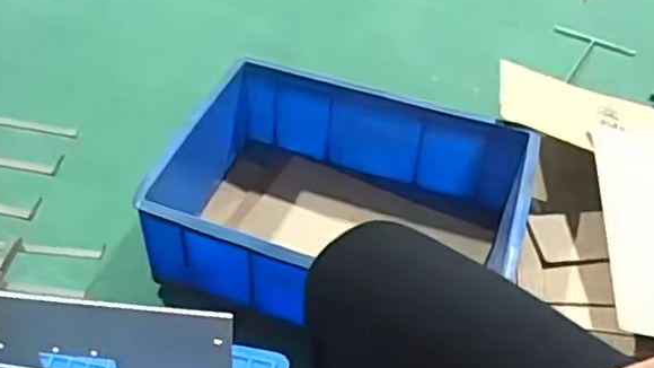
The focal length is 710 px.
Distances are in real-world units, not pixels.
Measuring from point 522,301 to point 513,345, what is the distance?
3.4cm

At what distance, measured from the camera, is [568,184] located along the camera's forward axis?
1104 millimetres

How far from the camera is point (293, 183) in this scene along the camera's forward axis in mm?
1232

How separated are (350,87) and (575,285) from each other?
452 millimetres

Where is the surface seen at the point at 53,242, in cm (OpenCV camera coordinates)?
(-50.1, 10.6, 128.5)

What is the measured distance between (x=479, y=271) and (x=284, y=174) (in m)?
0.705

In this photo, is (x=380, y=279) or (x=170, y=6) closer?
(x=380, y=279)

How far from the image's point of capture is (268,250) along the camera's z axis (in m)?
0.891

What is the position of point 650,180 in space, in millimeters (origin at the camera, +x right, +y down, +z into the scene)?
(683, -10, 1538)

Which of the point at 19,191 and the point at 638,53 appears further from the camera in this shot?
the point at 638,53

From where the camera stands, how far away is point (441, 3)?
1.980 m

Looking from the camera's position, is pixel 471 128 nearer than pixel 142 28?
Yes

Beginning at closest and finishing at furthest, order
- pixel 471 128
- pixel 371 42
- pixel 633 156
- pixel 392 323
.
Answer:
1. pixel 392 323
2. pixel 471 128
3. pixel 633 156
4. pixel 371 42

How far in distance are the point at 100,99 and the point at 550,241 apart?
124.9cm

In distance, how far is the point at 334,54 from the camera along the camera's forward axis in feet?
6.357

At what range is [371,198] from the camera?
121.2 cm

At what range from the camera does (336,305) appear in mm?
563

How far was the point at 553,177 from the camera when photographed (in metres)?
1.105

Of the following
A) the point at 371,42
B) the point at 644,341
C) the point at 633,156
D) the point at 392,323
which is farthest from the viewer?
the point at 371,42

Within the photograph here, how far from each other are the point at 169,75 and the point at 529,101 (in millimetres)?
970

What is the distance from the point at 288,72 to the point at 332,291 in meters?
0.652

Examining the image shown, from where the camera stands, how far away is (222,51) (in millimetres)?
1893

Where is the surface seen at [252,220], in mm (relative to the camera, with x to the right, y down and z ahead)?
(-125, 61, 1184)
